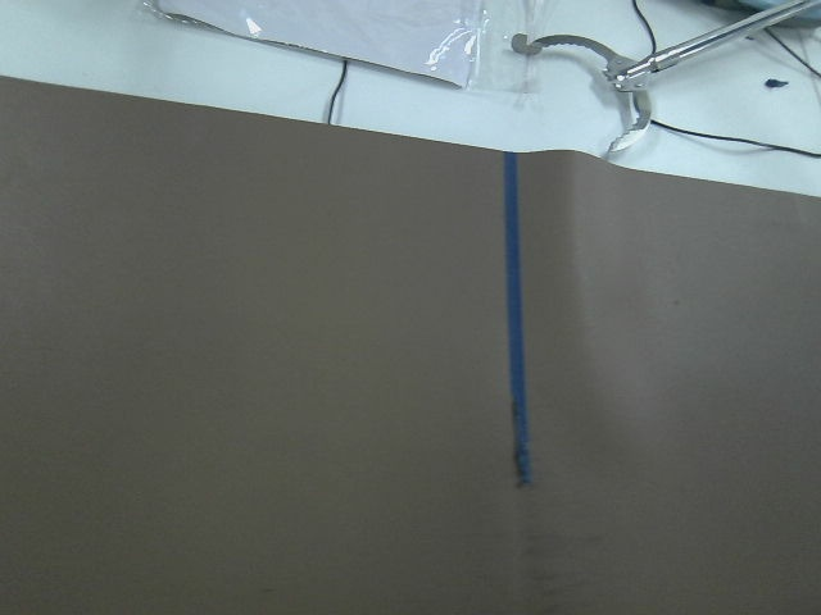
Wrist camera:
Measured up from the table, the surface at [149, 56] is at 0.0 centimetres.
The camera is 46.9 centimetres above the table.
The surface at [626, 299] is 10.6 centimetres above the table.
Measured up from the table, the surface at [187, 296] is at 10.4 centimetres.
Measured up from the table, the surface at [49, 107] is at 10.3 centimetres.
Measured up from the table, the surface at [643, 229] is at 10.5 centimetres.
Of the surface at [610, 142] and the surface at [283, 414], the surface at [610, 142] is lower.
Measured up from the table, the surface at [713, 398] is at 10.6 centimetres.
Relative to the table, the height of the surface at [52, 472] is 10.5 centimetres.
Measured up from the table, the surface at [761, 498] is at 10.7 centimetres.
